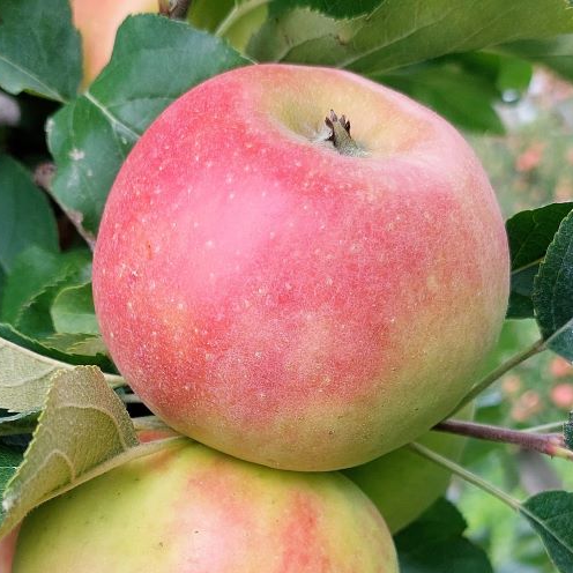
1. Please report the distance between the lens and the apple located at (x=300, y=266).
Roughly 26.6 centimetres.
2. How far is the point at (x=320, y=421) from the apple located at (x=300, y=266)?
Somewhere around 3.1 centimetres.
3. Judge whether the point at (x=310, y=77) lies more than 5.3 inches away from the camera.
yes
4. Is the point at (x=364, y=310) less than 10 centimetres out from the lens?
no
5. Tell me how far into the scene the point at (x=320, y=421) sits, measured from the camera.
That's 27.7 centimetres.
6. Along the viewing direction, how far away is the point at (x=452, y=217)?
That's 27.3 centimetres.
